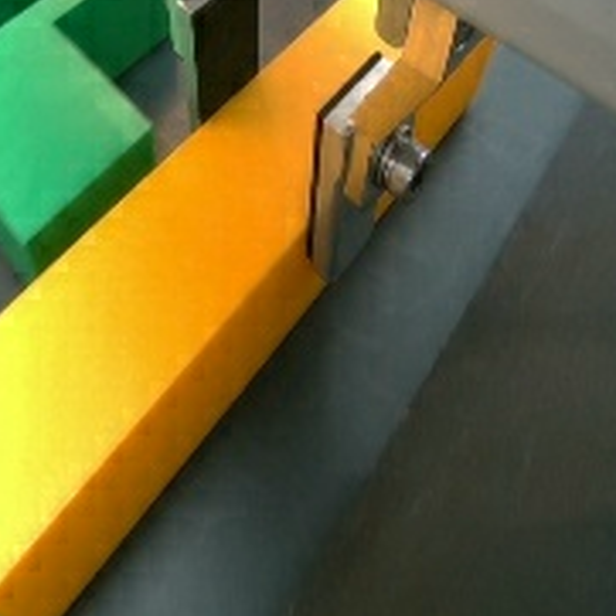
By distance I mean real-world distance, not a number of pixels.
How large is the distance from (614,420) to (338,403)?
0.069 metres

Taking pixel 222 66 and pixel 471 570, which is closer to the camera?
pixel 471 570

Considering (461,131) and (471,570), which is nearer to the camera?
(471,570)

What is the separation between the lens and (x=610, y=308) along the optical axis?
0.132 metres

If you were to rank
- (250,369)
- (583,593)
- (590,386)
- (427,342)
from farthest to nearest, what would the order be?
1. (427,342)
2. (250,369)
3. (590,386)
4. (583,593)

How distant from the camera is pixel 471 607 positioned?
10.2 cm

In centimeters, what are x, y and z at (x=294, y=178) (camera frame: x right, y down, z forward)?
(-0.4, -2.4, 13.4)

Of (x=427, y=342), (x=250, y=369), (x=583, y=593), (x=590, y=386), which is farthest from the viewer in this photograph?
(x=427, y=342)

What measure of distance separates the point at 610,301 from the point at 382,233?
0.070 m

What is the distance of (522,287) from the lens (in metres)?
0.156

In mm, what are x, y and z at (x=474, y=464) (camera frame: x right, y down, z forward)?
(37, 26, 124)

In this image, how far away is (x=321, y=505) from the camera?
0.473 feet

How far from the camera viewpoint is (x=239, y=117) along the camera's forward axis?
0.461 feet

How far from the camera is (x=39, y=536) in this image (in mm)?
92

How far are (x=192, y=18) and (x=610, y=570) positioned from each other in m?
0.119

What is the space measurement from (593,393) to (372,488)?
5.2 centimetres

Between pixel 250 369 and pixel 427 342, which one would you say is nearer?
pixel 250 369

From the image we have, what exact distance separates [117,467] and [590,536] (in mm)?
88

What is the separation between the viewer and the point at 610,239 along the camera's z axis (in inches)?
5.85

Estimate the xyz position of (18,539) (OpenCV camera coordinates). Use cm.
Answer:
(-5.3, 3.2, 9.2)

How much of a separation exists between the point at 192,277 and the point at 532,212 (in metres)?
0.116

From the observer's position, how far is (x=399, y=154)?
105 millimetres

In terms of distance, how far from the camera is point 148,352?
11.0cm
